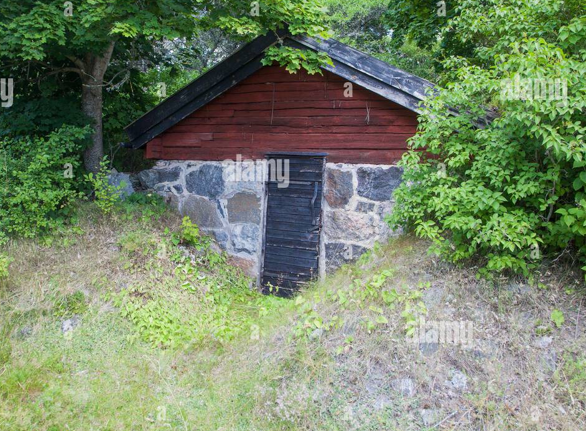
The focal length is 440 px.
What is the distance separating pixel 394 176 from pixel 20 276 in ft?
16.8

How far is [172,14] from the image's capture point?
6.14m

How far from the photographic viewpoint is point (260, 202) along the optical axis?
7052 mm

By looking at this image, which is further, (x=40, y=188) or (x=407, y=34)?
(x=407, y=34)

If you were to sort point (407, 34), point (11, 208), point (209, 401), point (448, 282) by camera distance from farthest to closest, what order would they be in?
point (407, 34), point (11, 208), point (448, 282), point (209, 401)

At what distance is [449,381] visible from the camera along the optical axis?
409cm

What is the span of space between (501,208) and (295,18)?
3634mm

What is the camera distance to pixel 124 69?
7.97 m

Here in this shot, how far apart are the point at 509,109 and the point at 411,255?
1.99 metres

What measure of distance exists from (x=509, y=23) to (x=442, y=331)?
356cm

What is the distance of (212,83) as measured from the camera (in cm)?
687

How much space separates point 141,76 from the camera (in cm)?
923

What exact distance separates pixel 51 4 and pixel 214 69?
244 cm

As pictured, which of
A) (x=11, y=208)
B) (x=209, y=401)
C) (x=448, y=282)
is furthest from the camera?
(x=11, y=208)

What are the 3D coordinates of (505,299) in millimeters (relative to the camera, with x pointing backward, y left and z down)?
(-4618, -2086, 825)

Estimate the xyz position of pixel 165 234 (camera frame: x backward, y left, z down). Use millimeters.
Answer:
(-6774, 1998, 298)

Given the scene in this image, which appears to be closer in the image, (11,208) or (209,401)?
(209,401)

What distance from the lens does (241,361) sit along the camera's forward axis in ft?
15.2

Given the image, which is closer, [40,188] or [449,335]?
[449,335]

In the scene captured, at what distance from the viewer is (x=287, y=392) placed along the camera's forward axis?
162 inches

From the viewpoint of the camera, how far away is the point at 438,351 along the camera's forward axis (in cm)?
429

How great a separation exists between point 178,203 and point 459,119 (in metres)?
4.68

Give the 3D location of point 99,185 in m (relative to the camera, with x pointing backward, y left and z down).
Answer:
(-6.57, 2.98, -0.46)
